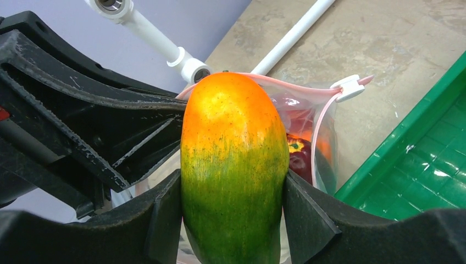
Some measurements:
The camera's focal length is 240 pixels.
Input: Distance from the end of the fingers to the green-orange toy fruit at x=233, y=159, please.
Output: 4.5 centimetres
